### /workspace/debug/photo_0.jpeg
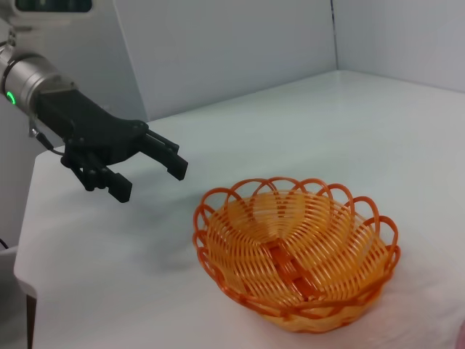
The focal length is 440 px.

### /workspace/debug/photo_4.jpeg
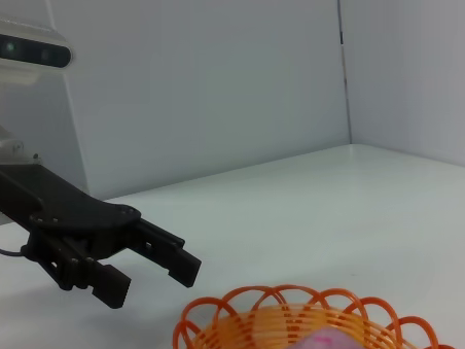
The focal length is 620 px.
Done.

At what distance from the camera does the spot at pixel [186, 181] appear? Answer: 0.845 metres.
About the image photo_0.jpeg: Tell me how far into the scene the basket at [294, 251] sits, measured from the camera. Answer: 0.330 metres.
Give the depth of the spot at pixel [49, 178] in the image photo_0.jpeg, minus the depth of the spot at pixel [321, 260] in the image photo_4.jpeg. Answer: 0.090 metres.
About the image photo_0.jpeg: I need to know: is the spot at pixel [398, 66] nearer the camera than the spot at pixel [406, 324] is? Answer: No.
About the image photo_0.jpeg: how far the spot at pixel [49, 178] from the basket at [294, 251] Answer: 0.417 metres.
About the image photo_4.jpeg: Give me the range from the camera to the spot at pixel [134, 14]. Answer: 0.802 metres.
